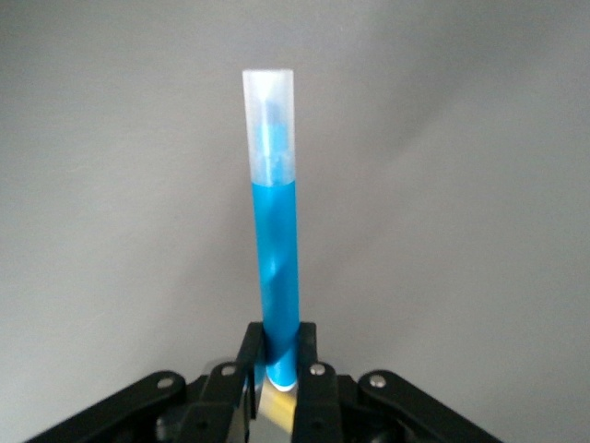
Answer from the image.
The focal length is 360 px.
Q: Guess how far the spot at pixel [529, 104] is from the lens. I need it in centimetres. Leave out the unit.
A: 26.9
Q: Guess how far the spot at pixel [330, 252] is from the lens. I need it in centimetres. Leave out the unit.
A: 32.5
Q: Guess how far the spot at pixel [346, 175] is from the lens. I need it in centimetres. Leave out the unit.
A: 29.0
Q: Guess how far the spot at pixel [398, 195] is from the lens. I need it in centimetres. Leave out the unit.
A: 30.1
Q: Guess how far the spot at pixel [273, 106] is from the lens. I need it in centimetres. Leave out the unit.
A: 9.8
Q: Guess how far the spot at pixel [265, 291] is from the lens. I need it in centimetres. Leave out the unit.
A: 13.4
